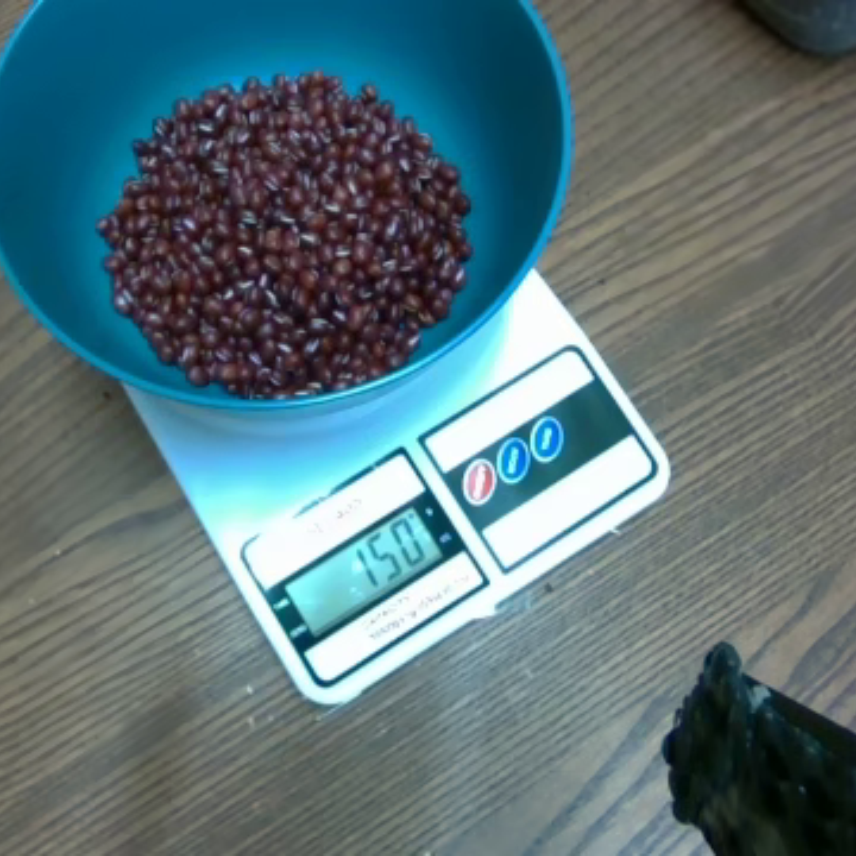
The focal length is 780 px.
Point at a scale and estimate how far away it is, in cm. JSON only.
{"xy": [388, 510], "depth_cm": 26.8}
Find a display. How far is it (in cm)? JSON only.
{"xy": [374, 567], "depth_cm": 26.5}
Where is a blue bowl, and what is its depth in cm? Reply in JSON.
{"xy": [103, 58], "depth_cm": 25.3}
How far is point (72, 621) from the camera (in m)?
0.281
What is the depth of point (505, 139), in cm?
24.9
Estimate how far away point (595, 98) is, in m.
0.331
